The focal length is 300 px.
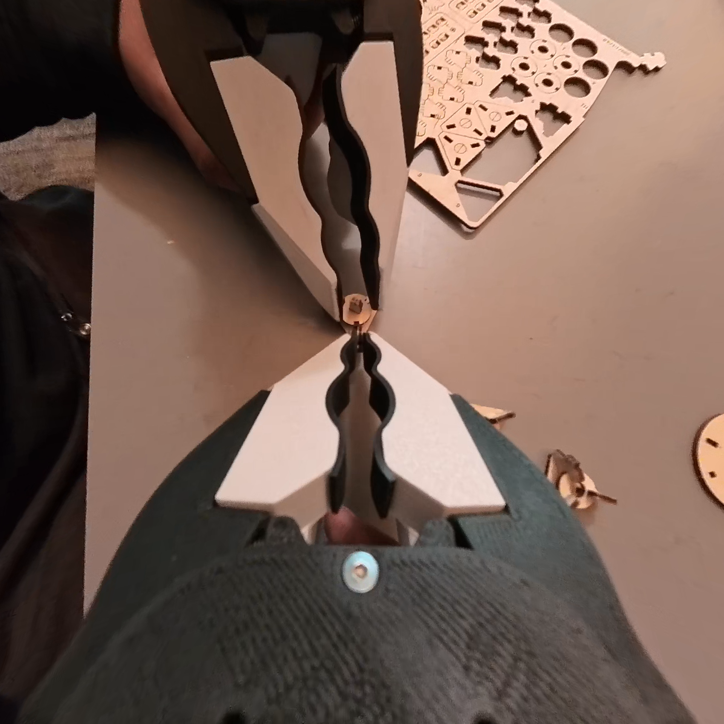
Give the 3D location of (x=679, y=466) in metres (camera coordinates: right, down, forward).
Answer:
(0.166, 0.055, 0.159)

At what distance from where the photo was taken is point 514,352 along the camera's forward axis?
0.560 feet

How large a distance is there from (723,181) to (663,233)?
2.28 inches

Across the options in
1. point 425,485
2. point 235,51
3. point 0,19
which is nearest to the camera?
point 425,485

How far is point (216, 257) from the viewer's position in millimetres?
179

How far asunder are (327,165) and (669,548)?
0.28 m

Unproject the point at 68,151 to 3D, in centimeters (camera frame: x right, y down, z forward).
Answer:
(-97.7, -70.2, 101.1)

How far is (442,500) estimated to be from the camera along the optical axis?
0.212ft

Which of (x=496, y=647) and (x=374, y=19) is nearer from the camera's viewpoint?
(x=496, y=647)

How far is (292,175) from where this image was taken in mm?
116

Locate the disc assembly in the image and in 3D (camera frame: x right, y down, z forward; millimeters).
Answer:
(354, 311), at (-4, -27, 163)

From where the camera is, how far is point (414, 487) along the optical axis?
6.7 cm

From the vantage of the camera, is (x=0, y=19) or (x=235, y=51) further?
(x=0, y=19)

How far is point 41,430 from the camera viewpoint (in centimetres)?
20.8

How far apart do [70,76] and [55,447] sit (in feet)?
0.75

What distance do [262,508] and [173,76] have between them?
12.8 cm

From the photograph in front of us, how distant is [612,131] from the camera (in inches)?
7.85

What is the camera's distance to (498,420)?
0.15 meters
